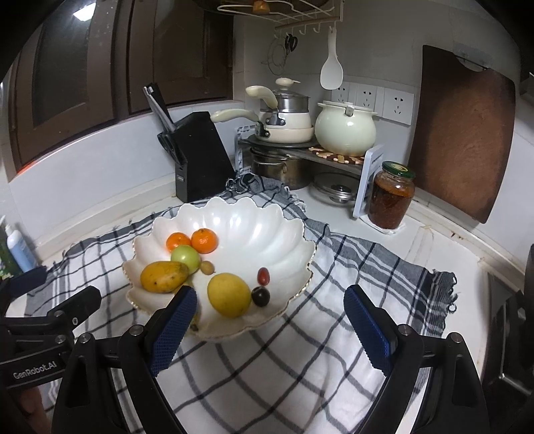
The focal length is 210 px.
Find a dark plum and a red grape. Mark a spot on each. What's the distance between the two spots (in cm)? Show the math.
Dark plum: at (260, 296), depth ~ 25.5 cm
Red grape: at (263, 275), depth ~ 29.9 cm
Offset across the image ~ 1.8 cm
Depth offset = 29.9 - 25.5 = 4.4 cm
Distance = sqrt(offset across the image**2 + depth offset**2) = sqrt(1.8**2 + 4.4**2) = 4.8 cm
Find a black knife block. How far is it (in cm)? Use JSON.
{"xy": [200, 157], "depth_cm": 46.5}
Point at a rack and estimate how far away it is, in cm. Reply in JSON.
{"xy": [369, 176], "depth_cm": 39.7}
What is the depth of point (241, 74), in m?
0.540
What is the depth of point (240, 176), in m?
0.570
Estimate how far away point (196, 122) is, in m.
0.414
